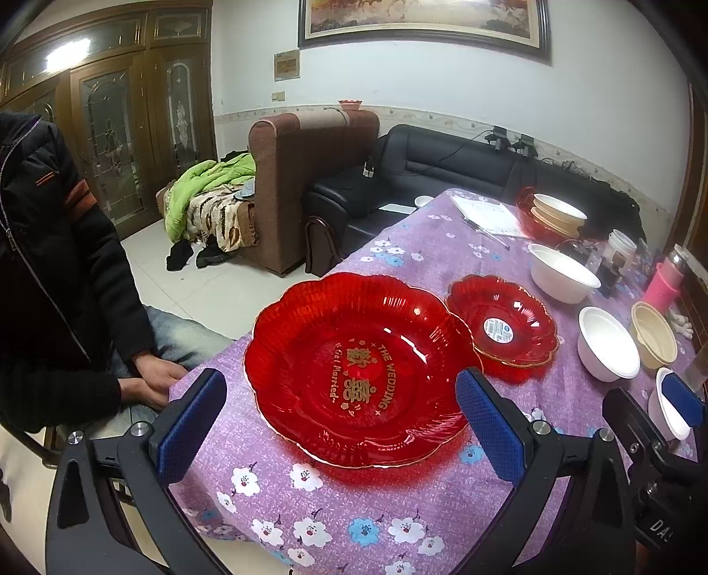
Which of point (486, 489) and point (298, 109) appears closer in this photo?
point (486, 489)

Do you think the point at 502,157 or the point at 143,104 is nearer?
the point at 502,157

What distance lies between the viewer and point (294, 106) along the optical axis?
6.667 feet

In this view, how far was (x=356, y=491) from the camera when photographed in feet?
0.52

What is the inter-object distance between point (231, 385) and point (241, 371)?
19mm

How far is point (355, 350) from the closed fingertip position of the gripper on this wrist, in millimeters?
145

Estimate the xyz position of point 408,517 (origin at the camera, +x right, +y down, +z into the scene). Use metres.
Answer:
(0.049, 0.164, 0.141)

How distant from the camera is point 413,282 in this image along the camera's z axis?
367mm

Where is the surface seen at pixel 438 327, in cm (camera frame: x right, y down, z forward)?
(9.9, 3.8, 26.1)

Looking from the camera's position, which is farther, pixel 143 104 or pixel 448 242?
pixel 143 104

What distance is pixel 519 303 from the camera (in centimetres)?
31.9

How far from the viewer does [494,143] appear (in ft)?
4.24

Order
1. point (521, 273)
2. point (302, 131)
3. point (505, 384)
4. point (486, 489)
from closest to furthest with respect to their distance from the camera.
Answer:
point (486, 489)
point (505, 384)
point (521, 273)
point (302, 131)

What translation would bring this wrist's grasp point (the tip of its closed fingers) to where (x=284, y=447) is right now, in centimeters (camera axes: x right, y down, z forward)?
(-4.3, 8.8, 5.5)

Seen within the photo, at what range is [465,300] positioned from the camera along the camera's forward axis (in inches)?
12.80

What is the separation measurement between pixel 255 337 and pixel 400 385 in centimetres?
14.1

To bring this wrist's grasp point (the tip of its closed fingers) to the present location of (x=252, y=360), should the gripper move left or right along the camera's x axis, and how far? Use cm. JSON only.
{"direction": "left", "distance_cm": 7.2}

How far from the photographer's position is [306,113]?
3.935 feet

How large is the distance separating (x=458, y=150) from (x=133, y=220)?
9.943 feet

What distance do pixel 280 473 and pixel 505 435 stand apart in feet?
0.56

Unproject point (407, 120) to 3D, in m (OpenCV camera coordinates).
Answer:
(0.475, -1.200, 1.624)

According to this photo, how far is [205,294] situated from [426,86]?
78.11 inches

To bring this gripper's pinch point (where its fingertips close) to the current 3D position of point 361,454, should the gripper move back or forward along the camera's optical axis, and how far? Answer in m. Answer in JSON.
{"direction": "forward", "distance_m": 0.036}

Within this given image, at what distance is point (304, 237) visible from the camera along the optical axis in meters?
1.59

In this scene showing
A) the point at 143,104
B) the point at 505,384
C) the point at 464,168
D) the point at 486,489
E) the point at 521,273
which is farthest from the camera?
the point at 143,104

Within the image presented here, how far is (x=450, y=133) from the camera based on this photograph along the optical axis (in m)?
1.51

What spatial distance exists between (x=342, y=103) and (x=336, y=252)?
1035mm
